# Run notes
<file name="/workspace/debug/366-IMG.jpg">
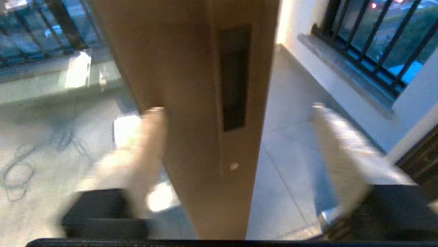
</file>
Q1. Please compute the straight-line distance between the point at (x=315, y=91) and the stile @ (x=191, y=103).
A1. Approximately 1.74 m.

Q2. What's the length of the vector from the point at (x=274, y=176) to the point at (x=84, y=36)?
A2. I get 1.59 m.

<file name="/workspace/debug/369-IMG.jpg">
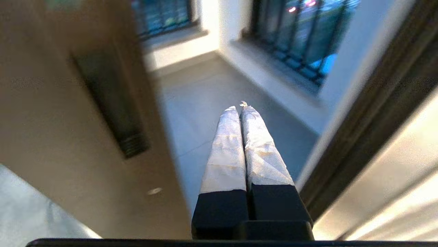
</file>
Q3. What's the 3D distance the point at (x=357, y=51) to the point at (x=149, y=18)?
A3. I'd say 1.46 m.

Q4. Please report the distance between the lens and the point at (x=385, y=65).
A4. The depth is 0.45 m.

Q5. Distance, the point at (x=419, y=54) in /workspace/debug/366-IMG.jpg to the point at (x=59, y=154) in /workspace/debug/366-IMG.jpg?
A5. Approximately 2.11 m.

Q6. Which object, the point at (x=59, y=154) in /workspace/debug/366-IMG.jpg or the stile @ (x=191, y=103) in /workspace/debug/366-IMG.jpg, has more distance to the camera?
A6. It would be the point at (x=59, y=154) in /workspace/debug/366-IMG.jpg.

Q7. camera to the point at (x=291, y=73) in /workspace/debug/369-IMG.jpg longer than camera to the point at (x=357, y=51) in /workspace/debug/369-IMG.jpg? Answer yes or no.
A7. yes

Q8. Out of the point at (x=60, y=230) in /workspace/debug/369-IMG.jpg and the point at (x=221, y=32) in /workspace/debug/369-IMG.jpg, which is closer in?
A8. The point at (x=60, y=230) in /workspace/debug/369-IMG.jpg is nearer the lens.

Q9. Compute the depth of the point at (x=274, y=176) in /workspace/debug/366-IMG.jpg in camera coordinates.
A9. Around 1.27 m.

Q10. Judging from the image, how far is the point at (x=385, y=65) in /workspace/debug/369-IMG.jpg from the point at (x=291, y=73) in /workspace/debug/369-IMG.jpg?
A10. My estimate is 1.10 m.

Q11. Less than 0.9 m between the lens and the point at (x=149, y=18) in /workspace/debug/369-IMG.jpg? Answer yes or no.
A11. no

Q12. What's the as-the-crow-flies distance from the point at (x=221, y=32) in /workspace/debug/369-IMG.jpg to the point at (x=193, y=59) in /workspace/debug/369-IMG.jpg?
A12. About 0.34 m apart.

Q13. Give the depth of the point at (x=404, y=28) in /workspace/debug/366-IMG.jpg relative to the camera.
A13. Its depth is about 1.14 m.

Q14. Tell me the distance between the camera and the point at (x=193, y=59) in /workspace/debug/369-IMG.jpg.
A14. 2.03 m.

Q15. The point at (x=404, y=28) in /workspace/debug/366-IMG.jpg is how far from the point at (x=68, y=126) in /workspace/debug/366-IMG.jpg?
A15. About 2.09 m, straight-line.

